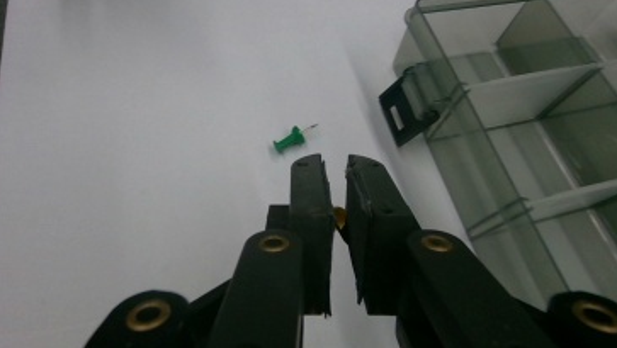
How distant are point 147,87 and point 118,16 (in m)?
0.05

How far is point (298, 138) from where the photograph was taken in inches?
6.56

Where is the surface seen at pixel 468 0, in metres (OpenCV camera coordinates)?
(0.073, -0.079, 0.167)

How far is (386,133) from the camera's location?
0.585 ft

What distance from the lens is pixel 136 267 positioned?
0.471ft

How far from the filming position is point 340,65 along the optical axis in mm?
194

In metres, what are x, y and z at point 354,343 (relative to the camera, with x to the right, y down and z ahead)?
(0.017, 0.063, 0.139)

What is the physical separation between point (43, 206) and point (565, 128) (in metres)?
0.23

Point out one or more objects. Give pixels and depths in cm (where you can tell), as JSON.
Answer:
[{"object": "green pushpin", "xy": [289, 140], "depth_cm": 16.6}, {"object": "small yellow-orange pushpin", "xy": [339, 214]}]

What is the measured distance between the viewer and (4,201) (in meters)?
0.15

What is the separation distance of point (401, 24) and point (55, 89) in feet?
0.61

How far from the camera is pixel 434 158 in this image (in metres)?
0.17

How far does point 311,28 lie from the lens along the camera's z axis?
20.4 centimetres

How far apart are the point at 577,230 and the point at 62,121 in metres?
0.24

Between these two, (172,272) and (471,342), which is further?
(172,272)

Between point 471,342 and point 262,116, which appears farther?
point 262,116

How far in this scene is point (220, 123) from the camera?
6.82 inches

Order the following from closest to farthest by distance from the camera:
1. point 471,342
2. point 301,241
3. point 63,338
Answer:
1. point 471,342
2. point 301,241
3. point 63,338
